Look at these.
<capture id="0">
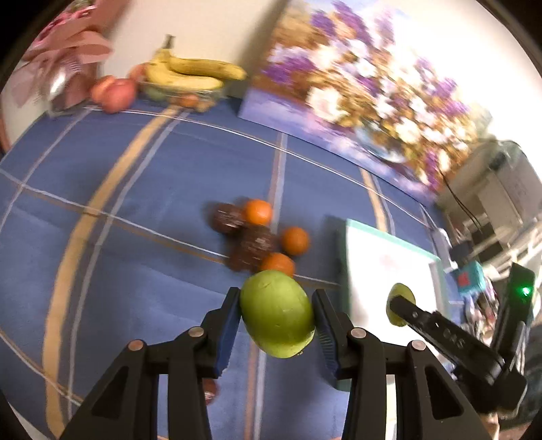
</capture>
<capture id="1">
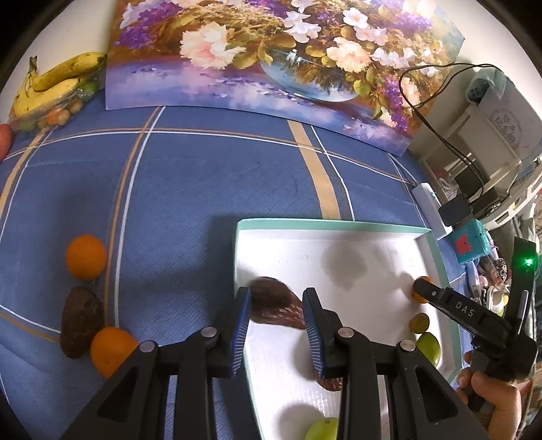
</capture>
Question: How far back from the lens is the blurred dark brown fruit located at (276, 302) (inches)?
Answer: 4.9 inches

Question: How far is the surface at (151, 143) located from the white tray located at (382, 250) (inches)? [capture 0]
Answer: 16.7 inches

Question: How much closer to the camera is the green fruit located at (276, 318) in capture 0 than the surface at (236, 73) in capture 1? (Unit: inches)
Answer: 4.9 inches

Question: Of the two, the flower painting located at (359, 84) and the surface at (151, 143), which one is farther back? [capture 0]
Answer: The flower painting located at (359, 84)

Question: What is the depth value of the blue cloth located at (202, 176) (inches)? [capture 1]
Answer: 7.5 inches

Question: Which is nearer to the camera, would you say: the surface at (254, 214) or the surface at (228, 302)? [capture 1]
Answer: The surface at (228, 302)

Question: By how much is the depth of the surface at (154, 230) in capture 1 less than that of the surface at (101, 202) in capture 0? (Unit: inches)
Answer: 1.5 inches

